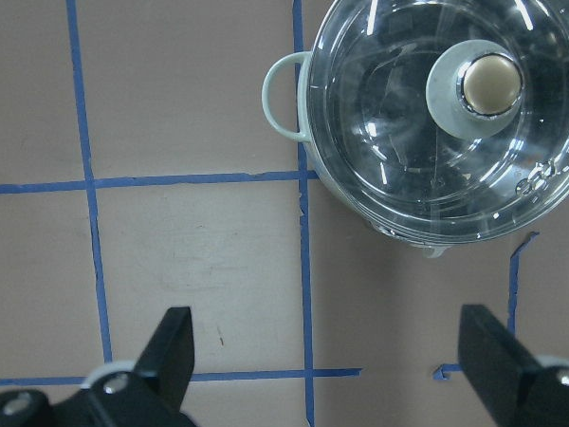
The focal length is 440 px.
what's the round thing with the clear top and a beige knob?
It's a cooking pot with a clear lid on it.
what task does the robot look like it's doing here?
Possibly handling a pot or its lid
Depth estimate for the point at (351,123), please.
About 17.2 in from the camera.
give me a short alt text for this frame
Gripper above a blue-taped surface with a lidded pot
